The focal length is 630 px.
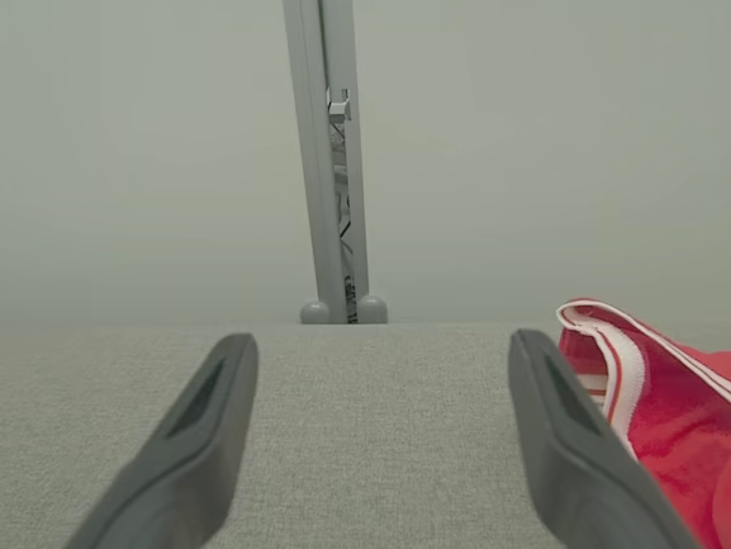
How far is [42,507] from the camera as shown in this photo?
322mm

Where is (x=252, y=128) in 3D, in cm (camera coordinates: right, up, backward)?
(-13.2, 16.9, -73.0)

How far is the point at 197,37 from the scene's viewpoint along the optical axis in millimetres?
694

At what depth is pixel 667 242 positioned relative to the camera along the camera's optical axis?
2.457 ft

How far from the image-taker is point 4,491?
33.4 cm

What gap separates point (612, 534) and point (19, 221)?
0.863 meters

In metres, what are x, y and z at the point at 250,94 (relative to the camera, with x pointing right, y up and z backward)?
(-0.132, 0.204, -0.714)

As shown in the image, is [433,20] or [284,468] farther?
[433,20]

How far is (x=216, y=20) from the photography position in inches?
27.03

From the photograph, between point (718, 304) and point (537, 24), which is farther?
point (718, 304)

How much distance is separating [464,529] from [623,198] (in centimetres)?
55.0

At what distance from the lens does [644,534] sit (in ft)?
0.222

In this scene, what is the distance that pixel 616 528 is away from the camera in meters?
0.070

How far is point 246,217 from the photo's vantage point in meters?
0.773

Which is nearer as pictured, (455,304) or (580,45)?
(580,45)

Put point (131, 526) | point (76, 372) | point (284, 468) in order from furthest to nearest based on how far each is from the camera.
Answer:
point (76, 372), point (284, 468), point (131, 526)

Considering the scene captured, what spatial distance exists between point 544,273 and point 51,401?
0.570m

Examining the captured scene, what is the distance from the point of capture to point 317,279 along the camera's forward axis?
0.803m

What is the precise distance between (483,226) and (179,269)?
38.8cm

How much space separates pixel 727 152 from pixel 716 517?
1.954 feet

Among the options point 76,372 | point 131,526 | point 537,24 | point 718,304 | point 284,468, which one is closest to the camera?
point 131,526

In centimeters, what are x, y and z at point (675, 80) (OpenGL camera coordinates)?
(33.6, 21.1, -67.7)

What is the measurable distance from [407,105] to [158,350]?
0.399 metres
